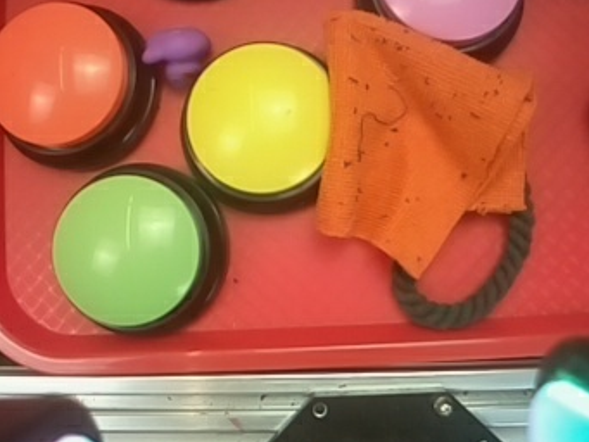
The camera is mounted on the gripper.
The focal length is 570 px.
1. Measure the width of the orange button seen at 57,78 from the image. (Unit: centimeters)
7.0
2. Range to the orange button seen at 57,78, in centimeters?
26.4
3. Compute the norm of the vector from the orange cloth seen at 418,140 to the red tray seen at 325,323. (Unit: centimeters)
10.2
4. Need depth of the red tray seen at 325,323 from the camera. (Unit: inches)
11.4
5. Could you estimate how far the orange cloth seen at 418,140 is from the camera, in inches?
10.6
